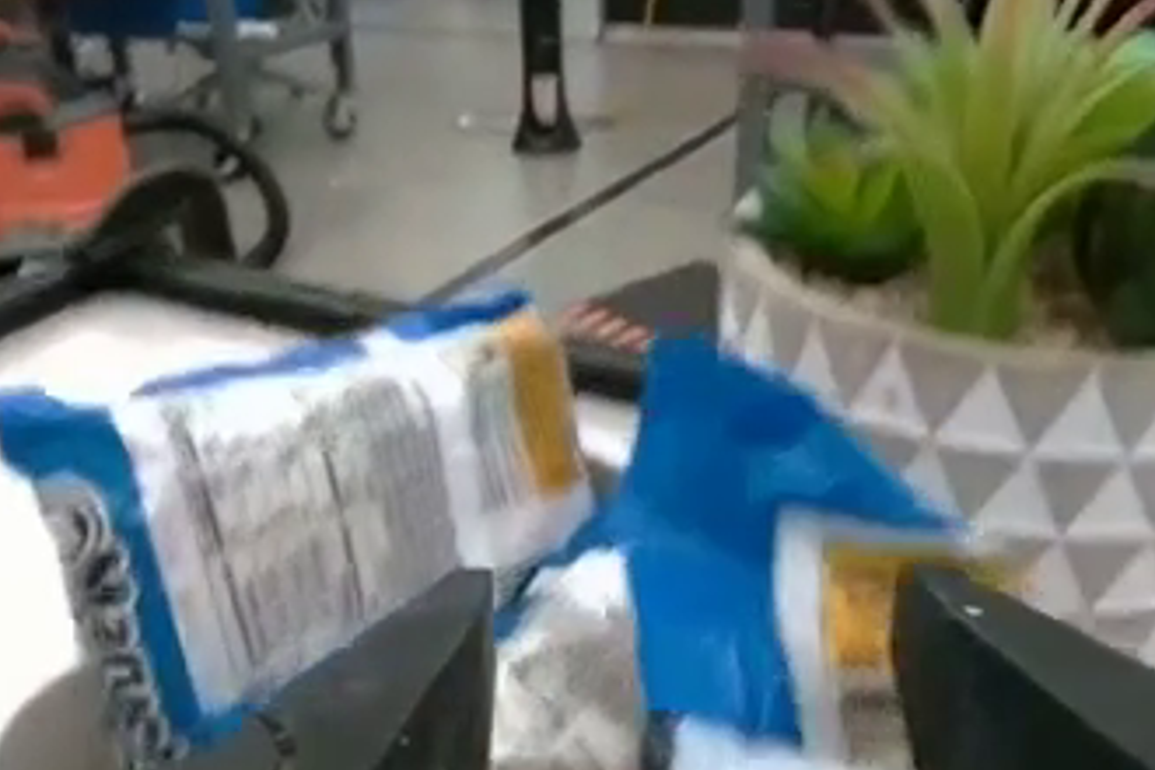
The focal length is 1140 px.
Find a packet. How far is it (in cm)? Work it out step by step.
Location: (285, 484)
Opposite edges: (66, 581), (564, 385)
Size in pixels = √((564 − 66)² + (581 − 385)²) = 535 px
Actual size ≈ 9.6 cm
Distance = focal length × actual size ÷ size in pixels = 1140 × 9.6 ÷ 535 = 20.5 cm
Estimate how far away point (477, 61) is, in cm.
462.9
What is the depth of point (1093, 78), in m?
0.20
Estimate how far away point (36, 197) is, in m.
2.56
